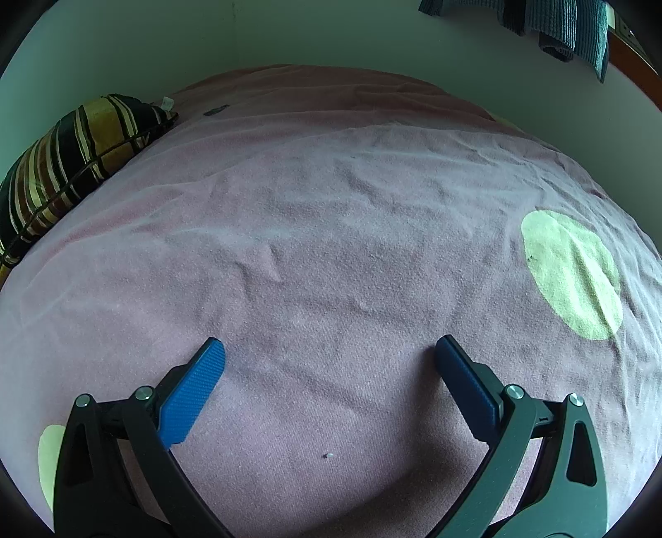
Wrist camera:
The actual distance between the surface at (425, 188) and the surface at (382, 359) is close to 97 mm.
The surface at (217, 70) lies at a distance from the surface at (166, 275) of about 634 mm.
The camera sees the surface at (166, 275) at a depth of 106 mm.
Between the surface at (217, 70) and the surface at (456, 366), the one that lies farther from the camera is the surface at (217, 70).
The camera sees the surface at (357, 359) at a depth of 86 mm.
In camera coordinates, the surface at (382, 359) has a depth of 85 mm.
The distance of the surface at (456, 366) from the surface at (322, 431) is about 48 mm.
The depth gap between the surface at (322, 431) and the farther surface at (425, 188) is 61 mm.
